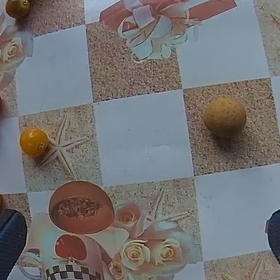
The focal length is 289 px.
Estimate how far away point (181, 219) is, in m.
0.198
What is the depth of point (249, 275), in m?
0.186
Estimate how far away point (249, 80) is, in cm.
19.7
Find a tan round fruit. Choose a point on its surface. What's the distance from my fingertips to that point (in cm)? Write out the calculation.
Where the fingertips would meet: at (148, 209), depth: about 12.9 cm
Tan round fruit: at (224, 117), depth: about 17.5 cm
Ahead = object depth - fingertip depth = 17.5 - 12.9 = 4.6 cm
Right of the fingertips: about 4.7 cm
Down from the fingertips: about -4.4 cm
Straight-line distance = sqrt(ahead^2 + right^2 + down^2) = sqrt(4.6^2 + 4.7^2 + (-4.4)^2) = 7.9 cm
